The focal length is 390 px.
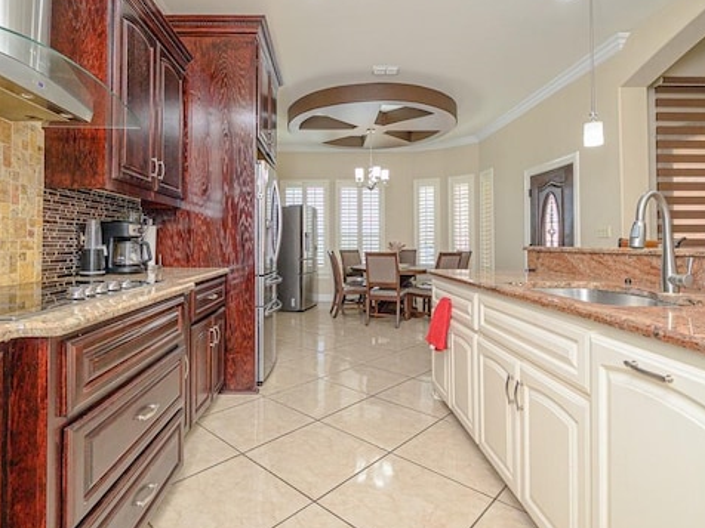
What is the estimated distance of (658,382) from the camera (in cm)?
94

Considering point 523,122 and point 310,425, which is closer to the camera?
point 310,425

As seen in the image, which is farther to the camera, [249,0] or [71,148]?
[249,0]

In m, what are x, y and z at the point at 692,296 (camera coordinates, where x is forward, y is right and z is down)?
(1.53, 1.18, 0.12)

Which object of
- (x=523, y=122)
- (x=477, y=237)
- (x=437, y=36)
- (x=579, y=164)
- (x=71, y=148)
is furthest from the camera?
(x=477, y=237)

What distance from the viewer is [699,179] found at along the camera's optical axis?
4.04 metres

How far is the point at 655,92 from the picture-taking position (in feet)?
13.1

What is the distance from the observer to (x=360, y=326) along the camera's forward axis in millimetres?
5220

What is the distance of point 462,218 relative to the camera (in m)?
7.19

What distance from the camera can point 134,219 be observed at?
7.81ft

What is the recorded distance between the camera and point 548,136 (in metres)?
5.00

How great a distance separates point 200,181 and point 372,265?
2.96 m

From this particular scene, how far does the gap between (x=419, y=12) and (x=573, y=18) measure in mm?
1282

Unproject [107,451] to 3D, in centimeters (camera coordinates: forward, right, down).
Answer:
(100, -68, 52)

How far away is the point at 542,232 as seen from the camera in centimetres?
521

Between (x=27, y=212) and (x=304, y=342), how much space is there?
9.95 feet

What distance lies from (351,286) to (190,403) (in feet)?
13.8

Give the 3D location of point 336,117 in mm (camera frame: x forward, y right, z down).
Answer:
(5258, -243, -1953)

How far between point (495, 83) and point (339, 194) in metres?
3.37

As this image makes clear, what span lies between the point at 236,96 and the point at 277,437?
7.58 ft

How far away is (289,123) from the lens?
549cm

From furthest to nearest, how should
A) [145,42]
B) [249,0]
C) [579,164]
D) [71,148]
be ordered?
[579,164], [249,0], [145,42], [71,148]

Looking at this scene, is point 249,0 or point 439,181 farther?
point 439,181
